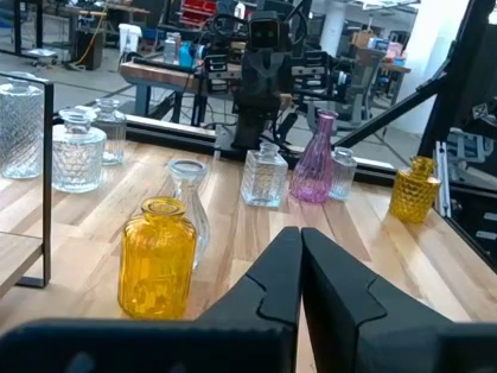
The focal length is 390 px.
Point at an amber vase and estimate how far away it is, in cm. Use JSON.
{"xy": [160, 233], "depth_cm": 30.2}
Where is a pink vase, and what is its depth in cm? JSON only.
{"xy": [312, 172], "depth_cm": 62.3}
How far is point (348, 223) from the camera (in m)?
0.581
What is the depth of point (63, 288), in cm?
34.0
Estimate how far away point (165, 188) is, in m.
0.573
